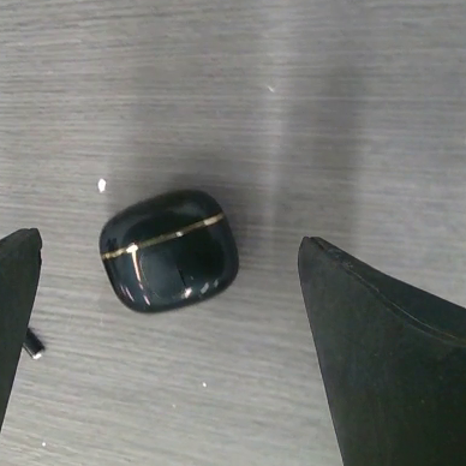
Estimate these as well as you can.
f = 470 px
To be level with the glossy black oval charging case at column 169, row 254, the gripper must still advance 1.2 centimetres.
